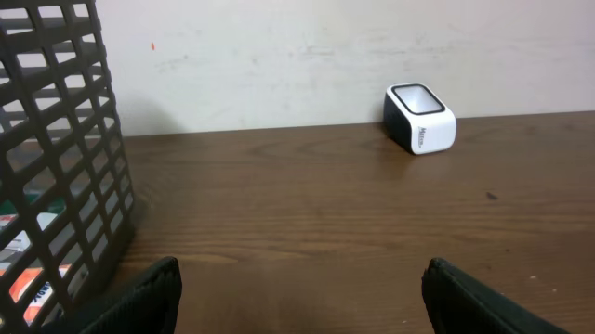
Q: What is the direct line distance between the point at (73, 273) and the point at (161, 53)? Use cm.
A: ~41.4 centimetres
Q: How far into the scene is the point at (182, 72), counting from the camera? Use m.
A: ~0.547 metres
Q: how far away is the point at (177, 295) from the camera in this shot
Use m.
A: ~0.100 metres
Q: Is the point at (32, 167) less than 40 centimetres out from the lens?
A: yep
